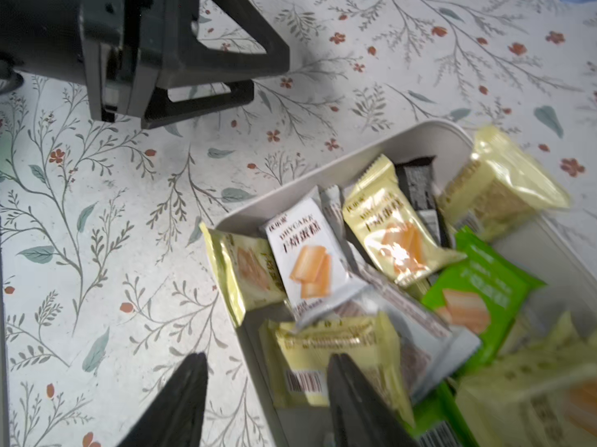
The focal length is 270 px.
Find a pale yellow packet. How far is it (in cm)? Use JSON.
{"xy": [501, 188], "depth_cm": 15.2}
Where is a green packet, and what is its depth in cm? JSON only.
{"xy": [479, 291], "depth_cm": 17.2}
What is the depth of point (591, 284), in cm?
14.4
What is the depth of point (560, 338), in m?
0.140
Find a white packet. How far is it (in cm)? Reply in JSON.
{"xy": [321, 283], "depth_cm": 16.5}
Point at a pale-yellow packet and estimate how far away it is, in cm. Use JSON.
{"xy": [297, 354], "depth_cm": 16.2}
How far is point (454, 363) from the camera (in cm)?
14.8
